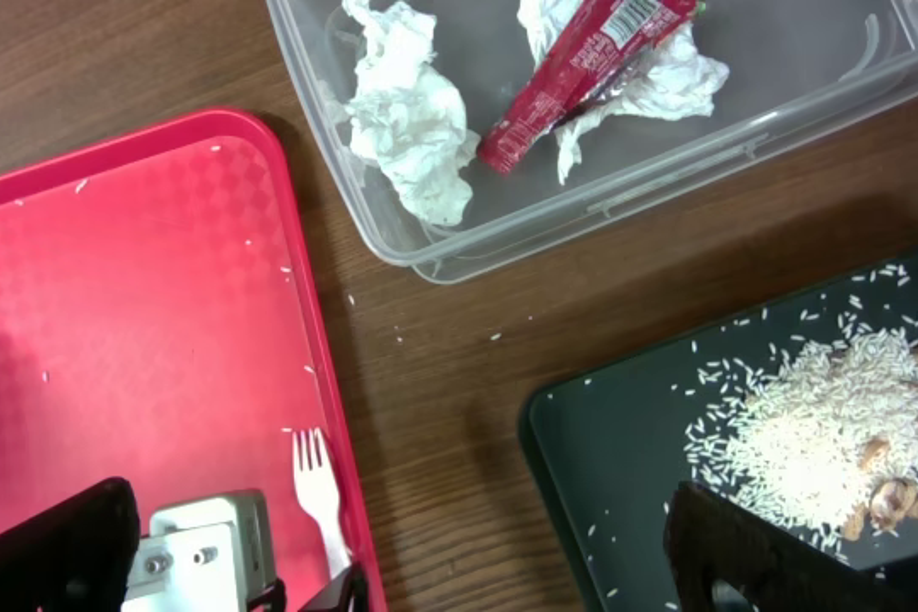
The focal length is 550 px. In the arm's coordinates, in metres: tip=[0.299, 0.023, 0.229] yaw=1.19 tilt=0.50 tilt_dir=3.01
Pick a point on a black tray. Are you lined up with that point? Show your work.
Black tray: at (604, 441)
Where the gripper would land: (455, 386)
Error right in the picture: about 0.085 m
Error up in the picture: about -0.029 m
Picture right, in the arm's axes = (cos(yaw), sin(yaw)) = (cos(1.19), sin(1.19)) = (0.372, 0.928)
Picture up, in the arm's axes = (-sin(yaw), cos(yaw)) = (-0.928, 0.372)
Move = error right * picture right + error up * picture up = 0.085 * (0.372, 0.928) + (-0.029) * (-0.928, 0.372) = (0.059, 0.068) m
Goal = tip + move = (0.299, 0.023) + (0.059, 0.068) = (0.358, 0.091) m
Length of the move = sqrt(0.059^2 + 0.068^2) = 0.090 m
Lined up (within 0.02 m)? 0.090 >= 0.02, so no
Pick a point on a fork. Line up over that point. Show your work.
Fork: at (313, 475)
Where the gripper would land: (455, 386)
Error right in the picture: about -0.086 m
Error up in the picture: about -0.055 m
Picture right, in the arm's axes = (cos(yaw), sin(yaw)) = (cos(1.19), sin(1.19)) = (0.372, 0.928)
Picture up, in the arm's axes = (-sin(yaw), cos(yaw)) = (-0.928, 0.372)
Move = error right * picture right + error up * picture up = -0.086 * (0.372, 0.928) + (-0.055) * (-0.928, 0.372) = (0.019, -0.100) m
Goal = tip + move = (0.299, 0.023) + (0.019, -0.100) = (0.318, -0.077) m
Length of the move = sqrt(0.019^2 + (-0.100)^2) = 0.102 m
Lined up before the move (within 0.02 m)? 0.102 >= 0.02, so no
